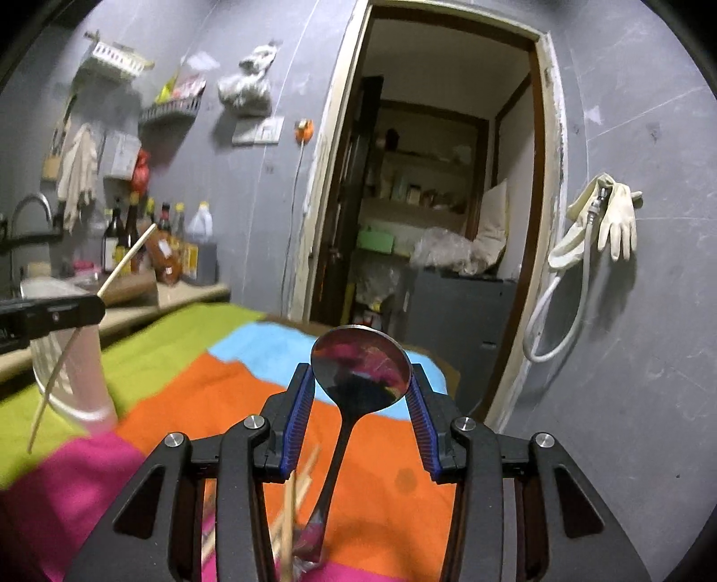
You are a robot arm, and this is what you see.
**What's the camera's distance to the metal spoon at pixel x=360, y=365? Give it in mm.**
110

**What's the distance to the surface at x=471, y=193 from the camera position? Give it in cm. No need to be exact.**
178

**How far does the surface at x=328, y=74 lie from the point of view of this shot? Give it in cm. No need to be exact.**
65

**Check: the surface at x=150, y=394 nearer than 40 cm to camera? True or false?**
true

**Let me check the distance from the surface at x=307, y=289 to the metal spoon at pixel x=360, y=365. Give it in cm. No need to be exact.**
72

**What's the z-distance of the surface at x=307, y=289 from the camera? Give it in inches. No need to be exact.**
32

